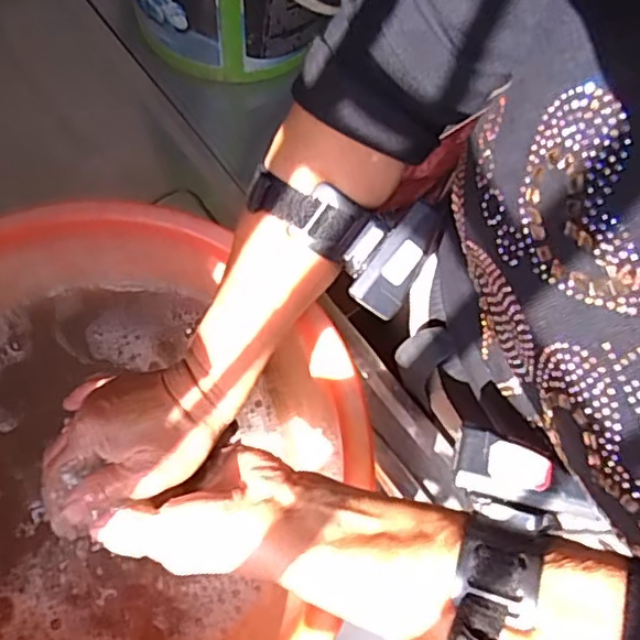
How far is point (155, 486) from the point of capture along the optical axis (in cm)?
36.3

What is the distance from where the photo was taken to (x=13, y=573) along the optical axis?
1.557ft

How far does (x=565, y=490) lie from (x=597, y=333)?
9.7 centimetres

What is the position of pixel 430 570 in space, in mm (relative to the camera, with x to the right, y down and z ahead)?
(50, 114, 318)

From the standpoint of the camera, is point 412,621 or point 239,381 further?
point 239,381

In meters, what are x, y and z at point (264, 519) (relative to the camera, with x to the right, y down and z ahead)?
(-0.029, 0.098, 0.334)

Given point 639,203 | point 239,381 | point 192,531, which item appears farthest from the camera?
point 239,381

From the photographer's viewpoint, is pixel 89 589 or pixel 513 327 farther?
pixel 89 589

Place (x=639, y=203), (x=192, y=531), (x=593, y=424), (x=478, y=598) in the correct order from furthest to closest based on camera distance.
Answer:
1. (x=192, y=531)
2. (x=478, y=598)
3. (x=593, y=424)
4. (x=639, y=203)

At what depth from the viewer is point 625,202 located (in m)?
0.23

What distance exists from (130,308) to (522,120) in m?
0.38

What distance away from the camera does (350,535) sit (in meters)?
0.33

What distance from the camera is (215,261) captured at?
1.662ft

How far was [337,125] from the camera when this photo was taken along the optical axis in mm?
331

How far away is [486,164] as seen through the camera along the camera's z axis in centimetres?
30.0

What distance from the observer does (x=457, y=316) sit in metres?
0.40

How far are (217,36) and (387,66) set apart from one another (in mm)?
326

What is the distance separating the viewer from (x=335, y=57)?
12.63 inches

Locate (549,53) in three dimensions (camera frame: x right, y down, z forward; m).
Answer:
(0.088, -0.104, 0.250)

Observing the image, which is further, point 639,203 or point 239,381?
point 239,381

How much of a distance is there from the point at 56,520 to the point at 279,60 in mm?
471

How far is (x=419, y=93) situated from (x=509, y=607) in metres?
0.24

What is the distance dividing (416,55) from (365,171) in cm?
6.9
